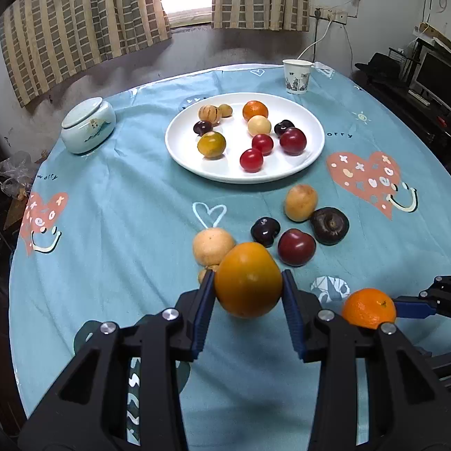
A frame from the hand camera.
**How far would I have to move to get from the pale ceramic jar at (90, 122) to the white plate at (180, 139) in a straight line?
[A] 21 cm
[B] 32 cm**
A

**How wide is the smooth yellow-orange fruit at (248, 278), for grasping purposes?
[A] 2 cm
[B] 4 cm
[C] 1 cm**
B

**I'd like to know which is nearer the camera: the white plate at (180, 139) or the smooth yellow-orange fruit at (248, 278).
[A] the smooth yellow-orange fruit
[B] the white plate**
A

**How far is the pale ceramic jar at (90, 122) from where the picture was taken?
[A] 30 cm
[B] 249 cm
[C] 61 cm
[D] 123 cm**
A

**Camera distance of the paper cup at (296, 69)?
[A] 39 cm
[B] 77 cm**
A

**I need the actual distance from the paper cup at (296, 69) to the smooth yellow-orange fruit at (248, 278), not the on-screen one.
[A] 31 cm
[B] 48 cm**
B

